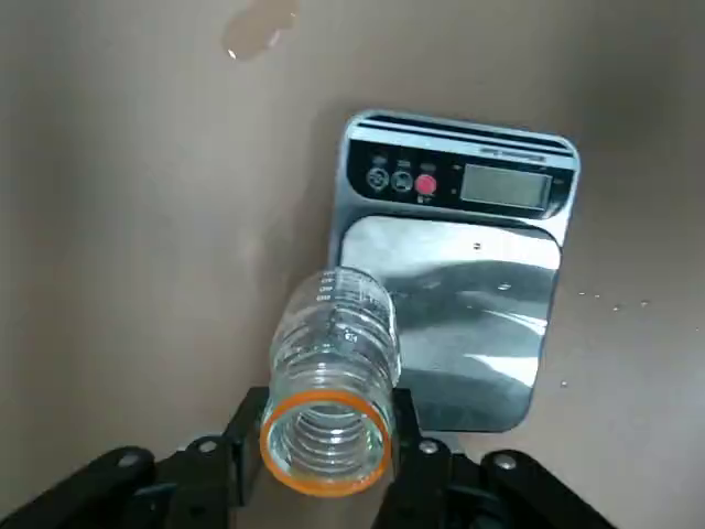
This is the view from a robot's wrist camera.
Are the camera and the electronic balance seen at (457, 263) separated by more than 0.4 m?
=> nope
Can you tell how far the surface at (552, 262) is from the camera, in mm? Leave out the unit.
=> 272
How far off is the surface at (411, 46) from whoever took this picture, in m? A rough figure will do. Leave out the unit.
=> 0.25
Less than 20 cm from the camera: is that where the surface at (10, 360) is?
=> nope
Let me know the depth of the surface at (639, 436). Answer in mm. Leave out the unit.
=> 340
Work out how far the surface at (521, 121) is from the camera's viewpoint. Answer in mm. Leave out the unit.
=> 270
